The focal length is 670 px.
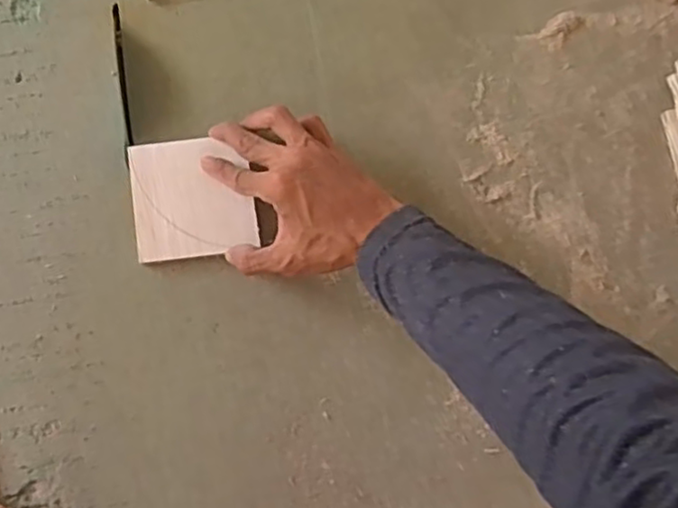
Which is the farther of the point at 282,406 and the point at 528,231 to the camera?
the point at 528,231

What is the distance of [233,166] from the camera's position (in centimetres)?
53.6

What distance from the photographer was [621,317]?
1.968 ft

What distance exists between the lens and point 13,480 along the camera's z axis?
1.643 feet

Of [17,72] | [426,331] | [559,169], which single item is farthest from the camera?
[559,169]

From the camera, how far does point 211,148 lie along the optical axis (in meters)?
0.554

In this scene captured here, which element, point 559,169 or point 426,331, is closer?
point 426,331

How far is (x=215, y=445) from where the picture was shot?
0.532 metres

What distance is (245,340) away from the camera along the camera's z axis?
547 mm

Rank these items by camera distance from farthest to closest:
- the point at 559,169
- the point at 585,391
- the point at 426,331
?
the point at 559,169 > the point at 426,331 > the point at 585,391

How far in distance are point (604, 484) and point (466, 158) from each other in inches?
11.63

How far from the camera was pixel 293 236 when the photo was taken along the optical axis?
50.2 centimetres

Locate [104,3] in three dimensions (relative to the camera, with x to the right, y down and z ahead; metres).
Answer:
(-0.210, -0.226, 0.563)

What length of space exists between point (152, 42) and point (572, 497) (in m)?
0.454

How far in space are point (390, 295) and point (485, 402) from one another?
0.092 meters

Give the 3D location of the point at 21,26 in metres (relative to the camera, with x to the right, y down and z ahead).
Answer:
(-0.283, -0.204, 0.547)

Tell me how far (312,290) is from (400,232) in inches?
4.23

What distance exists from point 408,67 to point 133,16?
24.9 cm

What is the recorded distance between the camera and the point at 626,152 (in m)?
0.623

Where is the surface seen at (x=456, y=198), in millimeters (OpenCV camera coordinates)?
(93, -48, 595)

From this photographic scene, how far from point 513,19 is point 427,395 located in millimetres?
336

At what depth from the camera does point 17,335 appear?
51.7 centimetres
